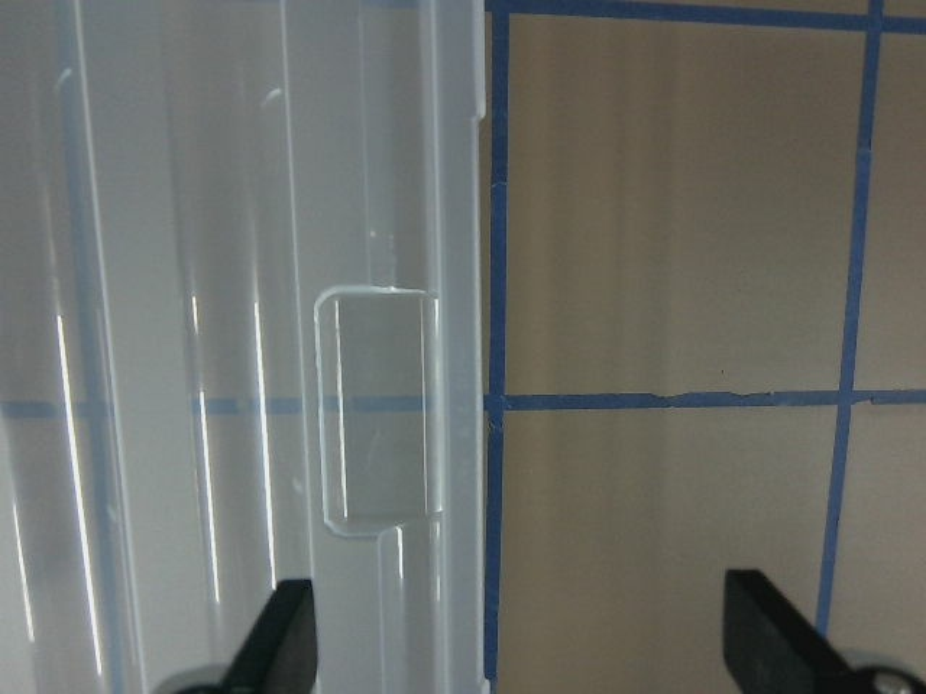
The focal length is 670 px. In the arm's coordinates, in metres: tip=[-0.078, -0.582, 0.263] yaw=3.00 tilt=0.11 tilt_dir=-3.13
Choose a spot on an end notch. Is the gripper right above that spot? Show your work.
End notch: at (378, 404)
Going straight down, the gripper lands at: (470, 471)
Offset right in the picture: about -0.040 m
Offset up in the picture: about -0.002 m
Picture right, in the arm's axes = (cos(yaw), sin(yaw)) = (cos(3.00), sin(3.00)) = (-0.990, 0.141)
Picture up, in the arm's axes = (-sin(yaw), cos(yaw)) = (-0.141, -0.990)
Move = offset right * picture right + offset up * picture up = -0.040 * (-0.990, 0.141) + (-0.002) * (-0.141, -0.990) = (0.040, -0.004) m
Target = tip + move = (-0.078, -0.582) + (0.040, -0.004) = (-0.038, -0.586) m
Distance to move = sqrt(0.040^2 + (-0.004)^2) = 0.040 m
Lined up (within 0.02 m)? 0.040 >= 0.02, so no
